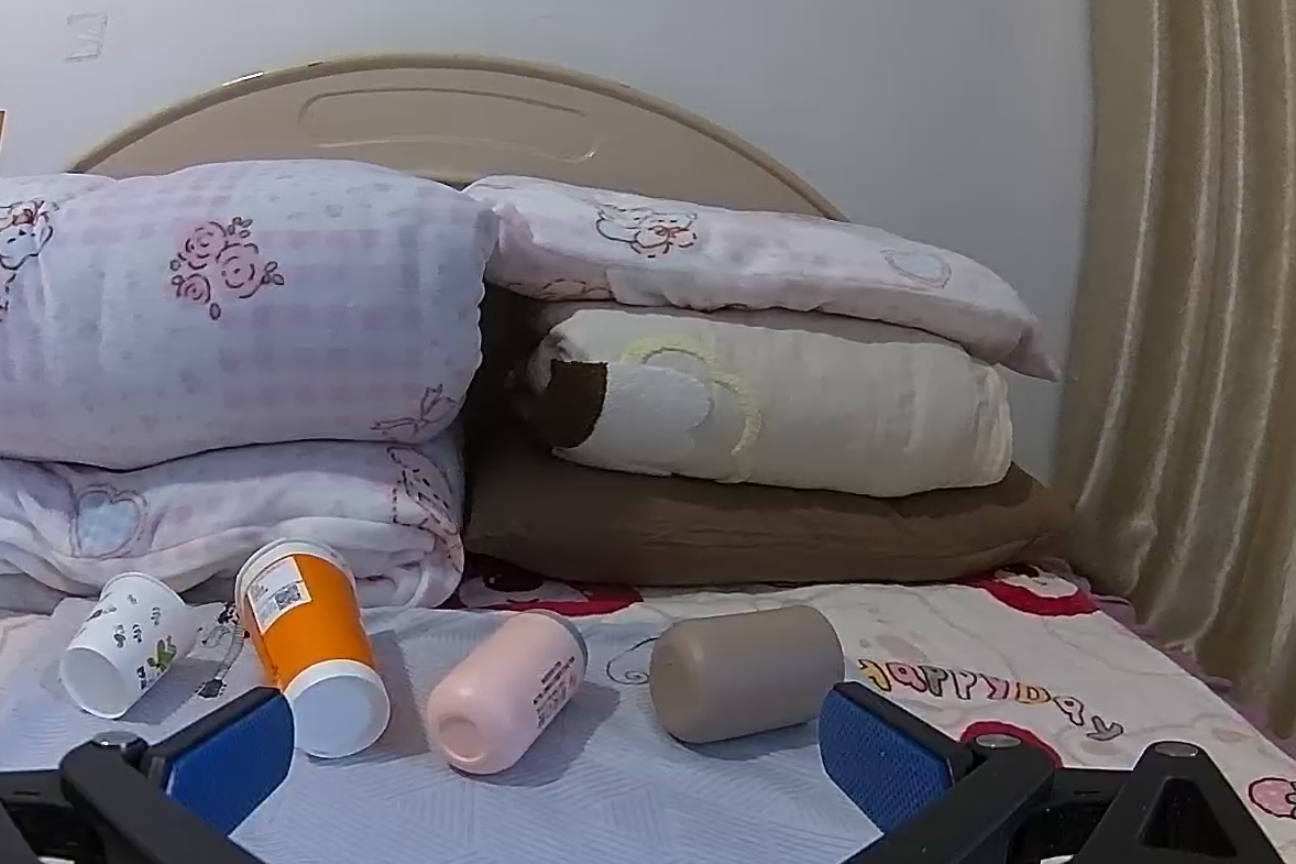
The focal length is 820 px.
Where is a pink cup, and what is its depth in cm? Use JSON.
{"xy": [511, 688], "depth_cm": 43.5}
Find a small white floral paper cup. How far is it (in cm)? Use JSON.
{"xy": [131, 644], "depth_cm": 44.4}
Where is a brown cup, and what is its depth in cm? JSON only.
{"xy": [747, 671], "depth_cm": 45.7}
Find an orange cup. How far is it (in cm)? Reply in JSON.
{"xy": [316, 642], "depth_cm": 43.9}
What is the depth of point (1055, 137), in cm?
113.1
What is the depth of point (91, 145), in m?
1.030
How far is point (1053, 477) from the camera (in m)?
1.232
